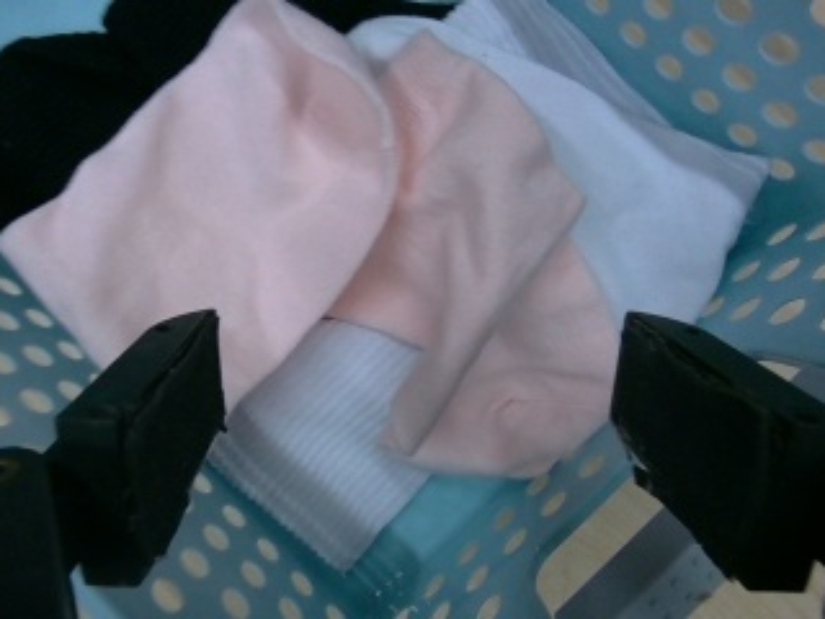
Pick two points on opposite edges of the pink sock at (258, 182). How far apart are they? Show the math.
True size ≈ 11.1 cm
Opposite edges: (87, 350), (369, 74)
Apparent size = √((369 − 87)² + (350 − 74)²) = 395 px
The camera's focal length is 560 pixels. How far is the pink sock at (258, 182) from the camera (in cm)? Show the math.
Distance = focal length × true size ÷ apparent size = 560 × 11.1 ÷ 395 = 15.7 cm
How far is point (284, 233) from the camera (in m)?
0.169
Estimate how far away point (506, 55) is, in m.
0.172
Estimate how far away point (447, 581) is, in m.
0.167
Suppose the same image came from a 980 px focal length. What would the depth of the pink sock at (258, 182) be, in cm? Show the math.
Distance = focal length × true size ÷ apparent size = 980 × 11.1 ÷ 395 = 27.5 cm
